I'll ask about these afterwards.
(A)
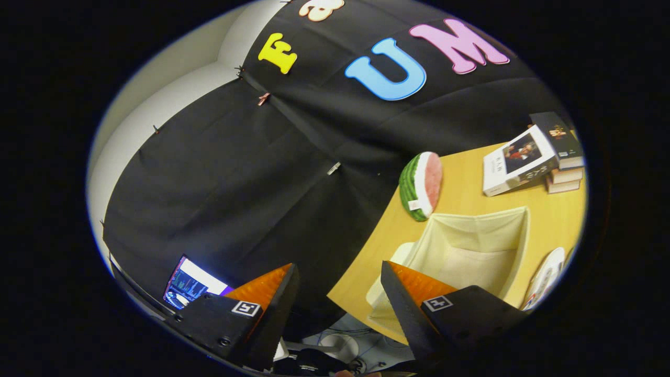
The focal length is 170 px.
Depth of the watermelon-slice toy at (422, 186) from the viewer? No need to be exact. 513 mm
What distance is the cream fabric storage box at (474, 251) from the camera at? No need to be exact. 294 mm
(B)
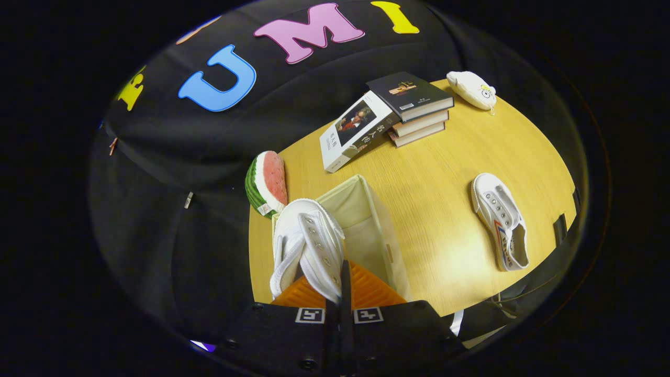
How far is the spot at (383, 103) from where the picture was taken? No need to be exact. 385 mm
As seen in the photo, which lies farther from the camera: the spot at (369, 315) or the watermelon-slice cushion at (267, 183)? The watermelon-slice cushion at (267, 183)
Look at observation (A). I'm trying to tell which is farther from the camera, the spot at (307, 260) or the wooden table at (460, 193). The spot at (307, 260)
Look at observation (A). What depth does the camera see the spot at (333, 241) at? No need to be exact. 1050 mm
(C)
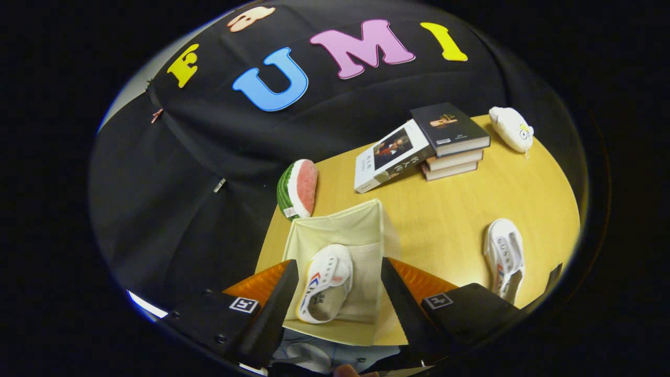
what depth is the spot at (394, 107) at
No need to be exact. 632 mm
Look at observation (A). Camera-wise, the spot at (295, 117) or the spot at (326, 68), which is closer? The spot at (326, 68)
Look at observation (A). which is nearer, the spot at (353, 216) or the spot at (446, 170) The spot at (446, 170)
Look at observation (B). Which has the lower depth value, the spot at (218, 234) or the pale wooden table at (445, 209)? The pale wooden table at (445, 209)
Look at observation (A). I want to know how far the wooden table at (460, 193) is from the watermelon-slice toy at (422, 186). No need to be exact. 150 mm
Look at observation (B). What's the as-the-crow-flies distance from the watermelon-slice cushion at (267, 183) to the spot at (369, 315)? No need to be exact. 548 mm
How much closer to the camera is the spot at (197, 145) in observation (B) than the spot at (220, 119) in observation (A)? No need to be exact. 254 mm
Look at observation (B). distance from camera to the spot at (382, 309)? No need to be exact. 65 mm
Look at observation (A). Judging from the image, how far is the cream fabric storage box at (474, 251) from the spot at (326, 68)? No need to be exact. 1048 mm
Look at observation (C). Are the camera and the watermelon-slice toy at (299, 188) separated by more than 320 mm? Yes
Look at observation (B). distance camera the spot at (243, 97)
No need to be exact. 521 mm
